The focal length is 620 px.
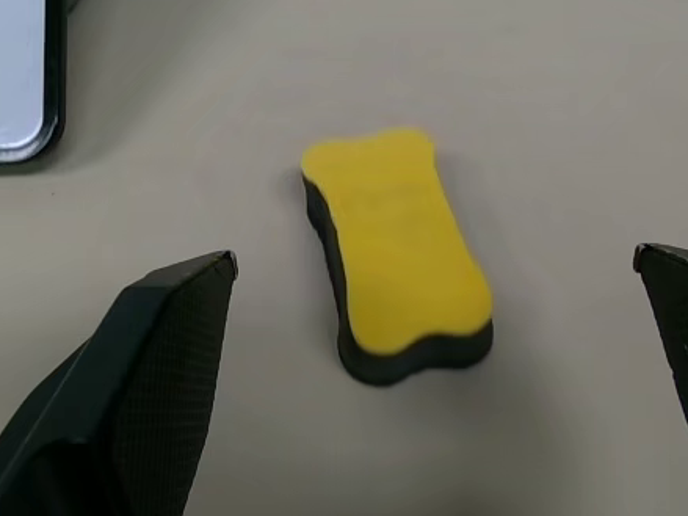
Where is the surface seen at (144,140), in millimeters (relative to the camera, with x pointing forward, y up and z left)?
(211, 40, 68)

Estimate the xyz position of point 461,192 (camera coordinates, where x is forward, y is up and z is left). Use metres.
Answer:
(0.194, 0.021, -0.037)

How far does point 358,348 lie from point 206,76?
130mm

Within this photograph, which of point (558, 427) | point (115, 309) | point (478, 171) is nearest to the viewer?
point (115, 309)

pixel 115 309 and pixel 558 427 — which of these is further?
pixel 558 427

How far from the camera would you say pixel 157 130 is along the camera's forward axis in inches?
8.38

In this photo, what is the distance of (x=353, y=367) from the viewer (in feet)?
0.52

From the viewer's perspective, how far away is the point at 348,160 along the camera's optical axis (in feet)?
0.59

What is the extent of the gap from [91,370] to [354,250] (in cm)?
10.2

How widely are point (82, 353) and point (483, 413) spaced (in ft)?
0.35

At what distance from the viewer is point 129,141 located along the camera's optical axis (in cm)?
21.0

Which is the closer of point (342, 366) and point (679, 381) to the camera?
point (679, 381)

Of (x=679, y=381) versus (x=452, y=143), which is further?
(x=452, y=143)

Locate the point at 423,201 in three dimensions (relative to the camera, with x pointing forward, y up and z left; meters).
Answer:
(0.172, 0.016, -0.022)

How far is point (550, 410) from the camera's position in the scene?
0.15 meters

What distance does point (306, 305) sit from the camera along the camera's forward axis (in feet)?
0.57

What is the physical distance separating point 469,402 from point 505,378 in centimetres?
1.1

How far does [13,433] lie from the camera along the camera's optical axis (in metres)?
0.06

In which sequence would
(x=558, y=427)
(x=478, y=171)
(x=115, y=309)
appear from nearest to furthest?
(x=115, y=309) → (x=558, y=427) → (x=478, y=171)

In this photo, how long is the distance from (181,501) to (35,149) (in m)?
0.15

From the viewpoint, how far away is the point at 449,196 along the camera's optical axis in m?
0.19

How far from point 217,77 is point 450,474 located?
160 mm

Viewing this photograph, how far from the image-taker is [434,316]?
0.15 m
